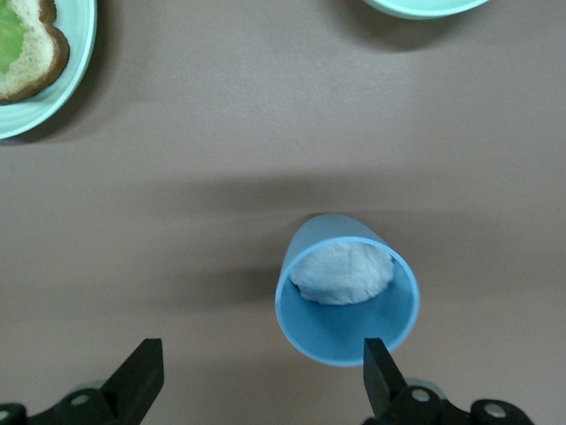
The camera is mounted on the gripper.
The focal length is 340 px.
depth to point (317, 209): 282mm.
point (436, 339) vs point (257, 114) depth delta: 46mm.
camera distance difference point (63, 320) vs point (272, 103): 48mm.
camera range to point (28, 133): 269mm.
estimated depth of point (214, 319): 307mm.
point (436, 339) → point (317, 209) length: 164mm.
